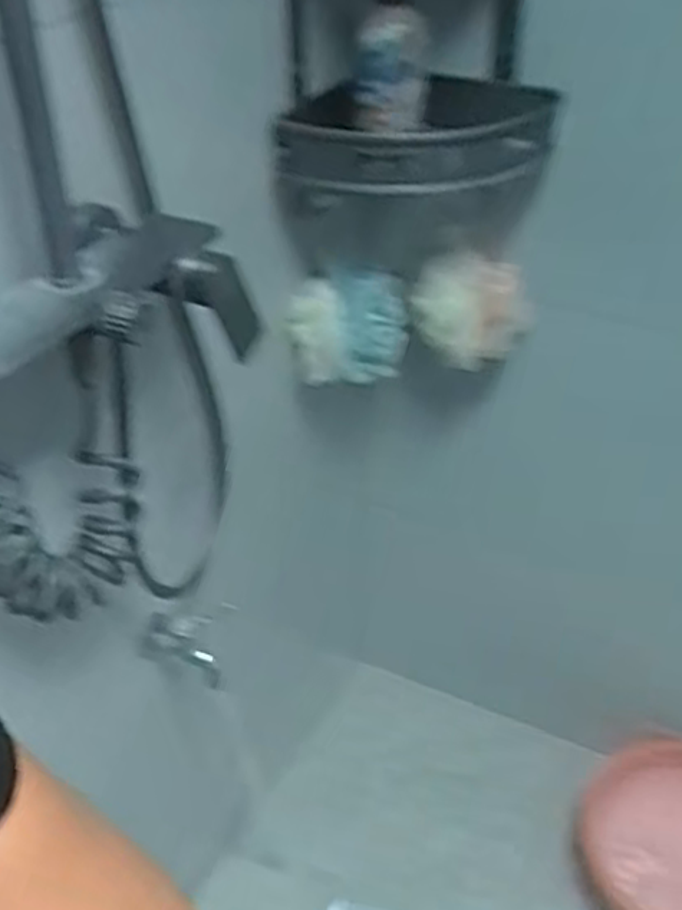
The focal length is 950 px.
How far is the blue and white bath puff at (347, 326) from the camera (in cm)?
120.1
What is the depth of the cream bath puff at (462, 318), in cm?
120.5
